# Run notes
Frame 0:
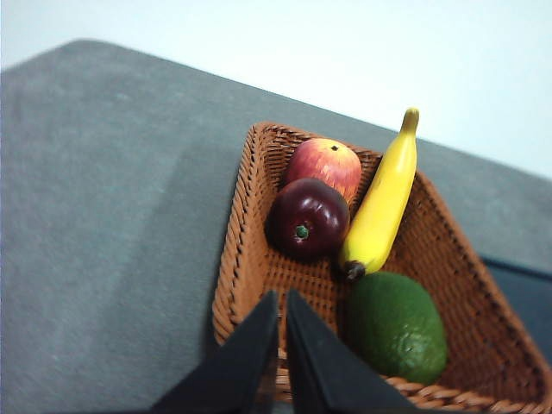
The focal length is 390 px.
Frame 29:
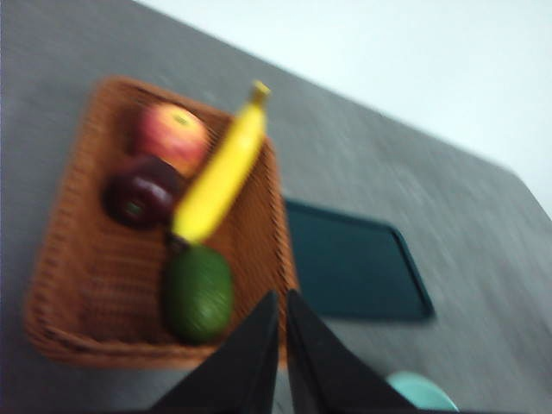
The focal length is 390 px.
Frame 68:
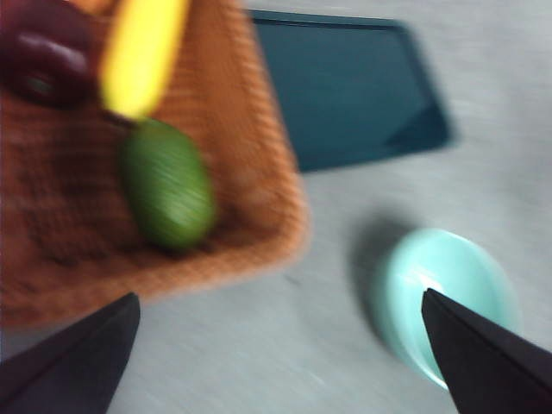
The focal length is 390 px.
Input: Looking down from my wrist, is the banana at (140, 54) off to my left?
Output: yes
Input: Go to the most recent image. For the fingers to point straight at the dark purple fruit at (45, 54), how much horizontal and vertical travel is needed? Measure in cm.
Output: Translate 13.9 cm to the left and 7.4 cm up.
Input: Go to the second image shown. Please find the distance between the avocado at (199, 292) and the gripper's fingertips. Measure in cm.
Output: About 19.1 cm from the avocado at (199, 292).
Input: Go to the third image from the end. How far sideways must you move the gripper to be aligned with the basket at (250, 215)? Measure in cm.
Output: Looks like 2.2 cm to the left.
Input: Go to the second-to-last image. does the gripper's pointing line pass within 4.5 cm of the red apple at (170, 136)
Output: no
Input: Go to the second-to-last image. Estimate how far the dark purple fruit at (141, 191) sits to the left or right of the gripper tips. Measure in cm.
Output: About 11.8 cm to the left, I think.
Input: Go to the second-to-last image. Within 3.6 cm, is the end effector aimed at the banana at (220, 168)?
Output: no
